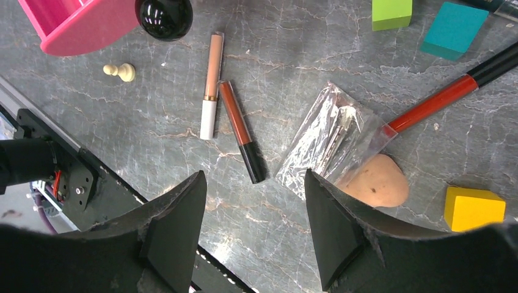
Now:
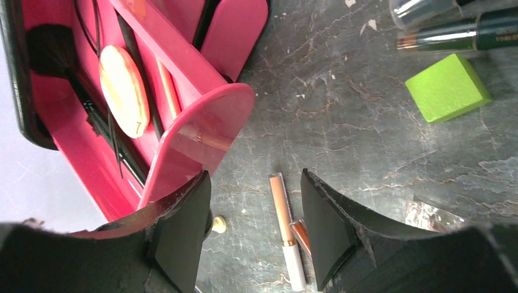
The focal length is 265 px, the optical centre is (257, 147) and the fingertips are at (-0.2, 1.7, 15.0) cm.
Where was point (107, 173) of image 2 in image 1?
out of view
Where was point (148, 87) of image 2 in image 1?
out of view
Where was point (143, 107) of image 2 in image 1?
out of view
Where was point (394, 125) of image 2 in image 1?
[341, 22]
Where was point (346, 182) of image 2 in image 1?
[283, 58]
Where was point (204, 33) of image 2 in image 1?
out of view
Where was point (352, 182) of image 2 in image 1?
[288, 59]
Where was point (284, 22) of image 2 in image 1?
out of view
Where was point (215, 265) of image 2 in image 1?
[105, 115]
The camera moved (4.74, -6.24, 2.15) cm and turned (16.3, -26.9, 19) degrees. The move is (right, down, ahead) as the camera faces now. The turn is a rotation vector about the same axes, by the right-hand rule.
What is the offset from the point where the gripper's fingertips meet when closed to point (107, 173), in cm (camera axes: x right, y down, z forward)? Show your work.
Same point in image 1: out of view, so can't triangulate
Depth by eye ~ 23.0 cm
Right of the camera = (x - centre x) * depth / focal length = (107 - 257) * 23.0 / 265 = -13.0 cm
Down from the camera = (y - centre y) * depth / focal length = (173 - 147) * 23.0 / 265 = 2.3 cm
From the fingertips = (right, down, depth) - fingertips = (-13.0, 2.3, 23.0) - (-0.2, 1.7, 15.0) = (-12.8, 0.6, 8.0) cm
If I closed now, would that point be between the fingertips? no
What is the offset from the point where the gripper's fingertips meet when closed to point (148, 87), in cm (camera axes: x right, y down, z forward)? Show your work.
Same point in image 1: out of view, so can't triangulate
Depth by eye ~ 18.4 cm
Right of the camera = (x - centre x) * depth / focal length = (148 - 257) * 18.4 / 265 = -7.6 cm
Down from the camera = (y - centre y) * depth / focal length = (87 - 147) * 18.4 / 265 = -4.2 cm
From the fingertips = (right, down, depth) - fingertips = (-7.6, -4.2, 18.4) - (-0.2, 1.7, 15.0) = (-7.4, -5.9, 3.4) cm
If I closed now, would that point be between the fingertips? no
